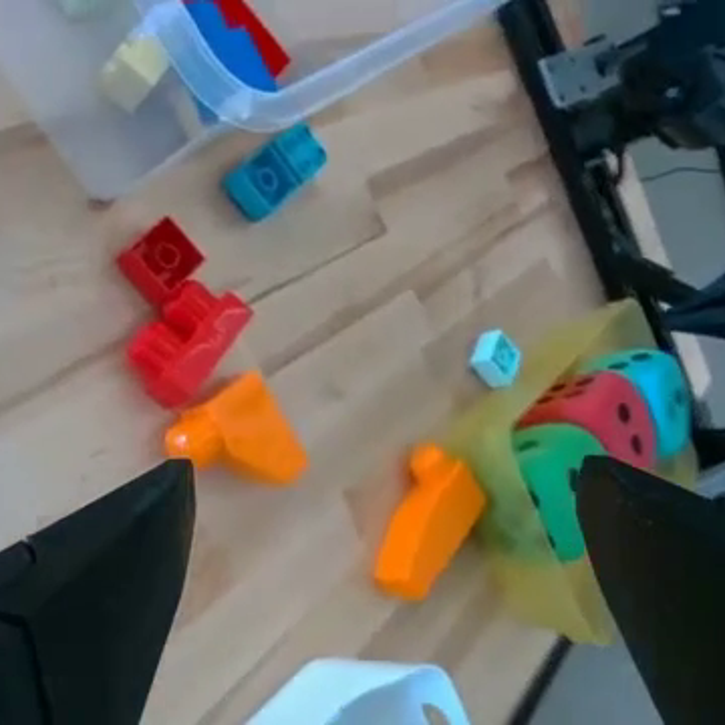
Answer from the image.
**Question:** How wide is the red block located at (180, 345) where the fingers would close on it?
**Answer:** Something like 3.9 cm.

**Question:** How wide is the orange block located at (440, 510) where the fingers would close on it?
**Answer:** Something like 4.9 cm.

**Question:** Say which is more distant from the camera: the orange block located at (440, 510) or the red block located at (180, 345).
**Answer:** The orange block.

**Question:** Guess the length of the orange block located at (440, 510).
**Answer:** Around 10.1 cm long.

**Question:** real length of the red block located at (180, 345)?
**Answer:** Roughly 6.1 cm at its longest.

